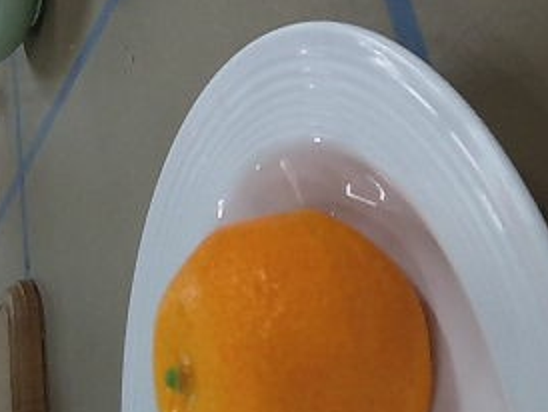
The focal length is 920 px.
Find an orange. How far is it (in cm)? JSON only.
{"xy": [295, 373], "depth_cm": 20.1}
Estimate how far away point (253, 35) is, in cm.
34.0
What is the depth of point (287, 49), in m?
0.241
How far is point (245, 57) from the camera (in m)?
0.261
